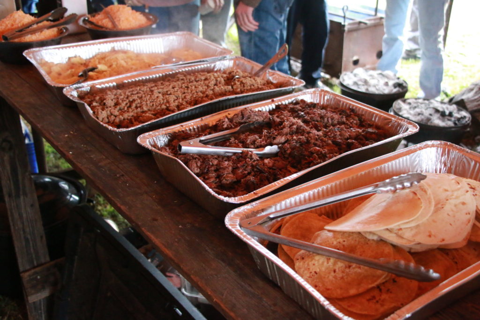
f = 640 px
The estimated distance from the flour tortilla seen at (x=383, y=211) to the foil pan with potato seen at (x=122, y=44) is 1021 mm.
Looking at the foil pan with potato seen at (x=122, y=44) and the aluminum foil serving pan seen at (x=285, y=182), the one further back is the foil pan with potato.
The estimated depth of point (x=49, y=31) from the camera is 1663 mm.
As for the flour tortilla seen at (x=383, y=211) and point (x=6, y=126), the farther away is point (x=6, y=126).
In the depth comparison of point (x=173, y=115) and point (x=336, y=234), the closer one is point (x=336, y=234).
